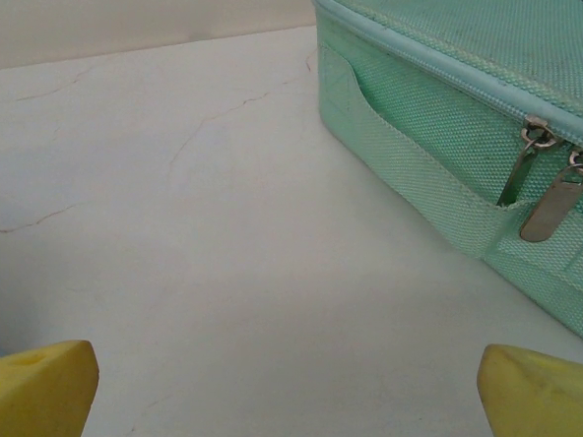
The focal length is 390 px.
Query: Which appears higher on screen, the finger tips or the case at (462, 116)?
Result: The case at (462, 116).
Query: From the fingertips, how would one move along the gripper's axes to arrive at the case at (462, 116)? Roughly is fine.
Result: 3 inches right, then 2 inches up, then 3 inches forward.
